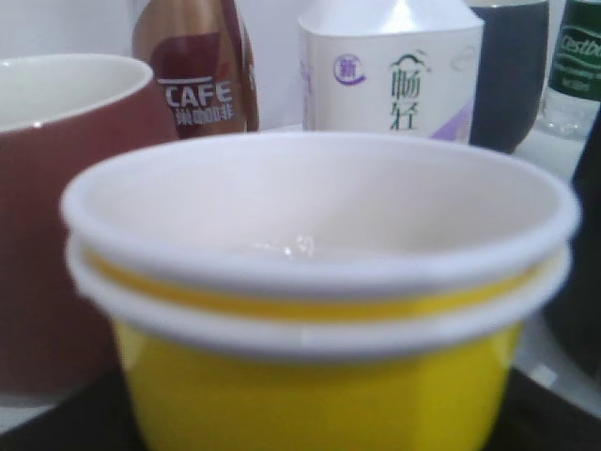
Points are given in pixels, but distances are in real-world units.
The segment joining the spot at (440,131) and the spot at (144,147) has a length of ninety-three millimetres.
The vector from the spot at (288,85) to the spot at (465,69) has a length of two hundred four millimetres.
The spot at (465,69) is at a depth of one hundred forty-six millimetres.
Of the spot at (592,282) and the spot at (440,131), the more remote from the camera is the spot at (440,131).
The spot at (144,147) is at a depth of one hundred twenty-three millimetres.
The image puts the spot at (80,31) at a depth of two hundred sixty-four millimetres.
The Euclidean distance from the spot at (382,48) to the spot at (80,31) measures two hundred three millimetres.
Depth comparison of the spot at (382,48) and the spot at (288,85): the farther is the spot at (288,85).
